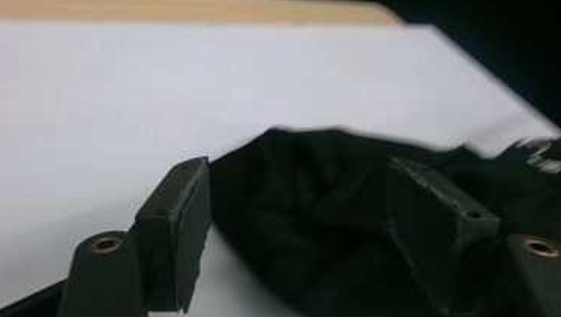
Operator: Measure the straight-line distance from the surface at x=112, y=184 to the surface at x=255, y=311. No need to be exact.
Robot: Estimated: 0.10 m.
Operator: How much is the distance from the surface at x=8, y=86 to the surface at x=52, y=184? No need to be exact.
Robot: Around 0.07 m, point to point.
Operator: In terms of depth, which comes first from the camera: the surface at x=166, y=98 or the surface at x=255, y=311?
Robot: That would be the surface at x=255, y=311.
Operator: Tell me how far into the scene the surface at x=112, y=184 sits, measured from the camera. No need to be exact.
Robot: Roughly 0.17 m.
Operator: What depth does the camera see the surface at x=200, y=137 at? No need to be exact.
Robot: 0.21 m, roughly.
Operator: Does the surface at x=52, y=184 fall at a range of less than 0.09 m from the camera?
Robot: no
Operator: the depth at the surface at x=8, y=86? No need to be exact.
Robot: 0.18 m or so.
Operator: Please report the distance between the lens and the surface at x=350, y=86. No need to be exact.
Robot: Its depth is about 0.33 m.
